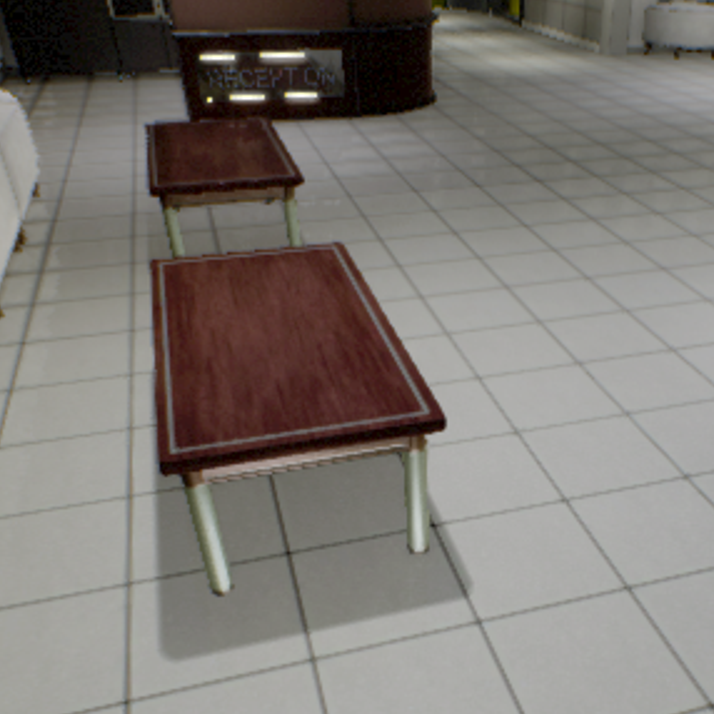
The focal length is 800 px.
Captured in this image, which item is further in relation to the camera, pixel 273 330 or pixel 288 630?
pixel 273 330

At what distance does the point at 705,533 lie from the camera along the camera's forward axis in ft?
8.38

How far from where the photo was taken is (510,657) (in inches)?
83.8

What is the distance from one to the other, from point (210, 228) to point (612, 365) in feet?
10.2

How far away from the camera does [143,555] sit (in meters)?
2.70

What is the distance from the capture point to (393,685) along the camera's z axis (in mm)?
2081

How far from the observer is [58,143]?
8.14 m

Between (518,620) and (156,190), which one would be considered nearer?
(518,620)

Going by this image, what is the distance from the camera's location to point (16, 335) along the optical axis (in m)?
4.38

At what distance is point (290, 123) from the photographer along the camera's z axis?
8.69 m

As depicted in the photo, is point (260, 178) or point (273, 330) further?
point (260, 178)

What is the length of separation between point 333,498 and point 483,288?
2.11 m

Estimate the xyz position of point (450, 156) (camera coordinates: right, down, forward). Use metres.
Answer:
(0.87, -1.65, 7.38)

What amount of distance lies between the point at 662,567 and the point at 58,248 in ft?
14.4

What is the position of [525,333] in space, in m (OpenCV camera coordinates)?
(0.87, -0.10, 4.09)

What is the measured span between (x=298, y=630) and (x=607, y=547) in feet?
3.46

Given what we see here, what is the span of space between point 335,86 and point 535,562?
6930 mm

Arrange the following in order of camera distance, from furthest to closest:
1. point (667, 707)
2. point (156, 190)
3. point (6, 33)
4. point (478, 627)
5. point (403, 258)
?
point (6, 33) > point (403, 258) > point (156, 190) > point (478, 627) > point (667, 707)

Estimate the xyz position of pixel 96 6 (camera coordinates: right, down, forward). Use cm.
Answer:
(-279, -374, 1066)

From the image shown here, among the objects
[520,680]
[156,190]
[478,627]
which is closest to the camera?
[520,680]

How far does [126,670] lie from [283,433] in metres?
0.80

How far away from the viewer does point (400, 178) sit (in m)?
6.78

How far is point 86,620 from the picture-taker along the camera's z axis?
244 centimetres
